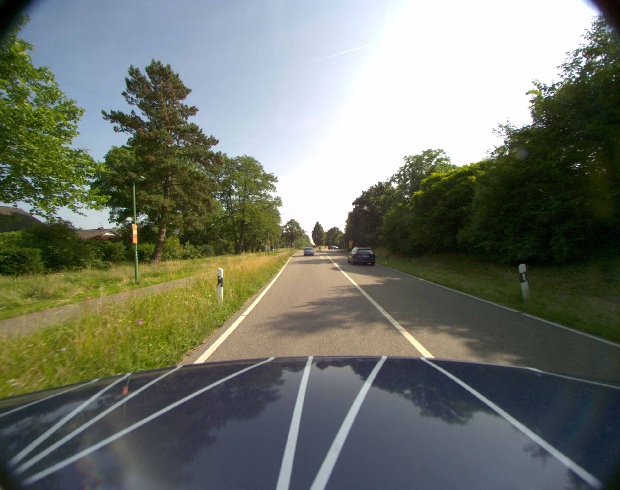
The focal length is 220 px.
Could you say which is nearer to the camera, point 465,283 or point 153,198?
point 465,283

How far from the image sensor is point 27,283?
9383mm

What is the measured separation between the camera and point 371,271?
14.5 m

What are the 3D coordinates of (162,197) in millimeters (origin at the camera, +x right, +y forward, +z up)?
(-10653, 15579, 3526)

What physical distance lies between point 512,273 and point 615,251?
2926mm

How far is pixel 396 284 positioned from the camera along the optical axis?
9.55m

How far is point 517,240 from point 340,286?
8.60 m

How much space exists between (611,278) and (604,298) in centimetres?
134

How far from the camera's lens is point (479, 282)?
31.4ft

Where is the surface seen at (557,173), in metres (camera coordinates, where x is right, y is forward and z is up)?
(9.04, 7.98, 2.70)

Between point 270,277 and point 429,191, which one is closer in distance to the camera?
point 270,277

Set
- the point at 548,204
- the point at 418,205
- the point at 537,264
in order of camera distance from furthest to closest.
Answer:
the point at 418,205 > the point at 537,264 > the point at 548,204

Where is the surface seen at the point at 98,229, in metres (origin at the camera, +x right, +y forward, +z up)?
(-55.48, 56.84, 4.78)

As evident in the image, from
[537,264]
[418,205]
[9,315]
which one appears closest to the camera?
[9,315]

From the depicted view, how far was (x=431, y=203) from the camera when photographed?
56.7 feet

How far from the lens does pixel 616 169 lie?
285 inches

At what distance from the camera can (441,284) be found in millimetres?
9104

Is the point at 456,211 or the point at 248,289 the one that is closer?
the point at 248,289

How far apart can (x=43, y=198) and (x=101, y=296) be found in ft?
18.6

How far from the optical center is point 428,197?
16147mm

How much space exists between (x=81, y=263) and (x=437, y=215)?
78.1ft

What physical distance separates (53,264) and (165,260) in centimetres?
920

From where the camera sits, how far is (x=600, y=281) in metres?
6.99
